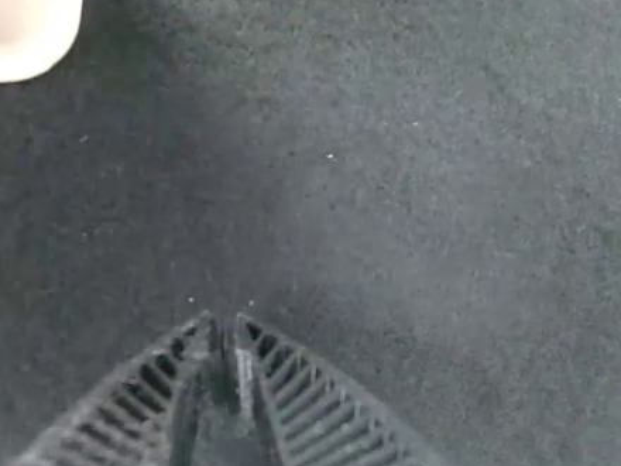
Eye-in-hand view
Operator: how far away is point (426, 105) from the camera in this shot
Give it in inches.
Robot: About 7.0 inches.
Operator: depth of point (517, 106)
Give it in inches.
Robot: Approximately 7.2 inches.
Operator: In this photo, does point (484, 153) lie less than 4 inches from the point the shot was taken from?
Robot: no
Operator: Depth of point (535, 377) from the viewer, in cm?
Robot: 17.2 centimeters, roughly.
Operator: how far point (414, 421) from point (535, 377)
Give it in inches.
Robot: Close to 1.4 inches.
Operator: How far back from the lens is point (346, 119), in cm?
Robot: It's roughly 17.1 centimeters from the lens.
